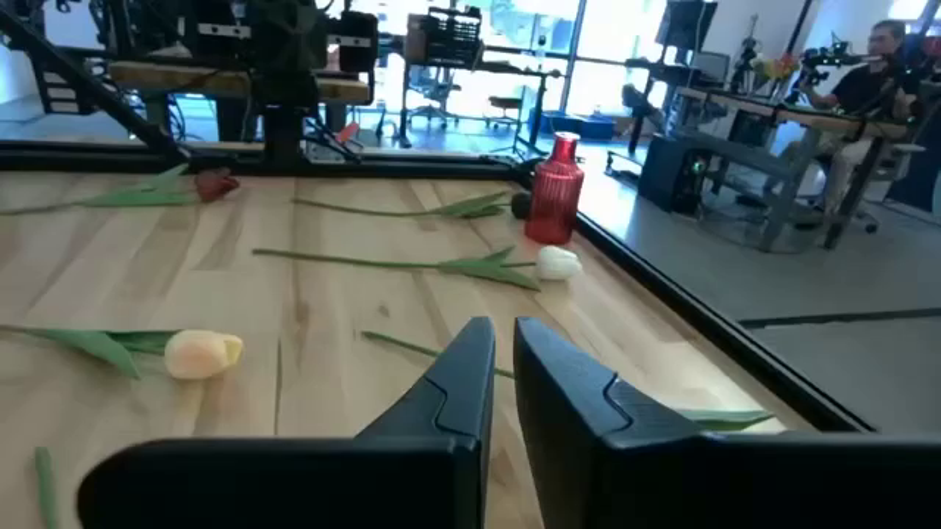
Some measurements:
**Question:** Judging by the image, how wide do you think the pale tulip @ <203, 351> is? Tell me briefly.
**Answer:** To grasp the pale tulip @ <203, 351>, the gripper must open about 29 mm.

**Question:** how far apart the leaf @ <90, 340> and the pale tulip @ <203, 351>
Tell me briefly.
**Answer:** The leaf @ <90, 340> and the pale tulip @ <203, 351> sit about 88 mm from each other.

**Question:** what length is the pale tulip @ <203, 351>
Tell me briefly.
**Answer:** Lengthwise, the pale tulip @ <203, 351> comes in at around 43 mm.

